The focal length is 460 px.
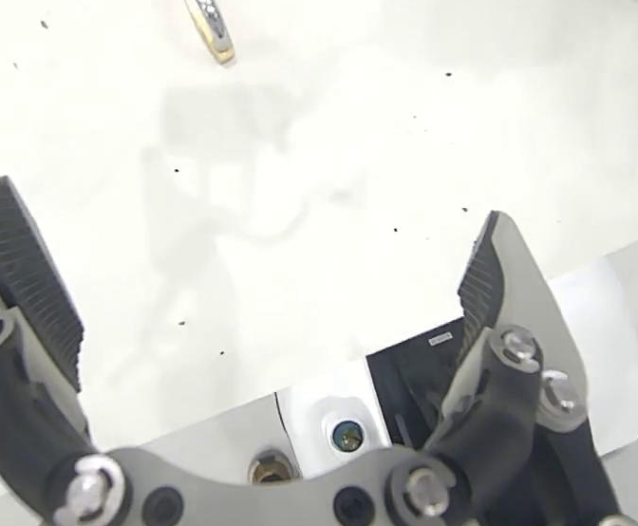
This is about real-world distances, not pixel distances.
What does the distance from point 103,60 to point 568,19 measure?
0.257 m

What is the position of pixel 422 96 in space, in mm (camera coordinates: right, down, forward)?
(58, -93, 250)

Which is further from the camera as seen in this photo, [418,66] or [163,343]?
[163,343]

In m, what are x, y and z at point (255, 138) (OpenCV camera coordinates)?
(-0.034, -0.067, 0.239)

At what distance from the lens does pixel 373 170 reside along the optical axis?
10.25 inches

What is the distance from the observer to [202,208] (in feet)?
0.812

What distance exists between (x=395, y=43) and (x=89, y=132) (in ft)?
0.557

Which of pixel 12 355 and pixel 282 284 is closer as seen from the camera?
pixel 12 355

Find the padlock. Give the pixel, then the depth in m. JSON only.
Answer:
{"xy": [205, 13], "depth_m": 0.158}

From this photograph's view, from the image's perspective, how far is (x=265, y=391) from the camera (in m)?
0.303

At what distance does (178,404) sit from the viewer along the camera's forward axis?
0.294 meters

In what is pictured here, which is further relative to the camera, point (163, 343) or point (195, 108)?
point (163, 343)

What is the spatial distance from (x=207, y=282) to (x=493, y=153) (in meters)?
0.185

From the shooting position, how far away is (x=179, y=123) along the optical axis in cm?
22.7

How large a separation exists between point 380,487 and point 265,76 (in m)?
0.208

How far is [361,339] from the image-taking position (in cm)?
30.3

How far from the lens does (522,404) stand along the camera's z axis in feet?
0.275

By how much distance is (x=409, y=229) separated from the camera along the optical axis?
280mm
